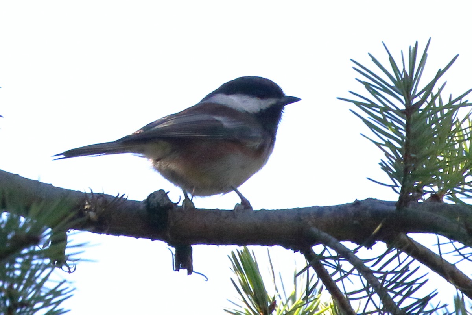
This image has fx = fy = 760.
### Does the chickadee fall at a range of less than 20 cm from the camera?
No

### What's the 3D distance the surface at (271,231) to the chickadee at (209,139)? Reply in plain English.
Close to 11 cm.

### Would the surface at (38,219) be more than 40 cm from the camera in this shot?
No

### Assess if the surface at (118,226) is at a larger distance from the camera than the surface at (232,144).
No

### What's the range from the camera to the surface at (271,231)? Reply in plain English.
That's 25 cm.

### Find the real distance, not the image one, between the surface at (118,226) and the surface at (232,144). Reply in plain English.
They're about 11 cm apart.

